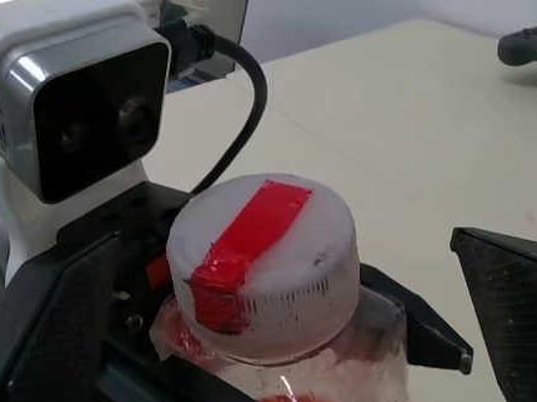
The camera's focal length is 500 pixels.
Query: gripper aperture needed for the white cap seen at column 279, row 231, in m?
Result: 0.038 metres
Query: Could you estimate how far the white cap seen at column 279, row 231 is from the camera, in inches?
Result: 3.9 inches
